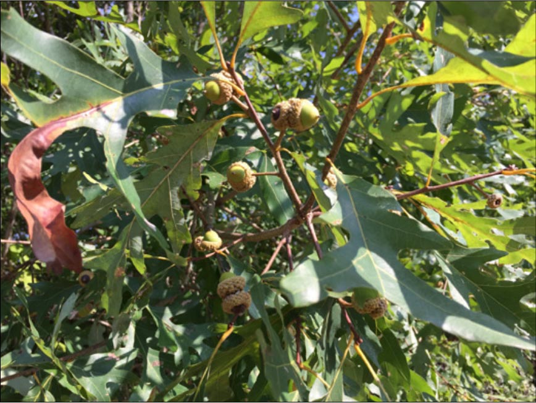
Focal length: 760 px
What distance is the dry curled leaf located at (41,202) from the camera at?
A) 311mm B) 532mm
A
What distance is the acorn on twig located at (294,115) from the camera at?
A) 391mm B) 219mm
A
What distance is the brown branch located at (269,143) from the camera at?
A) 105mm B) 205mm C) 398mm
C
31mm of clearance, enough for the acorn on twig located at (294,115)?
A) Yes B) No
A
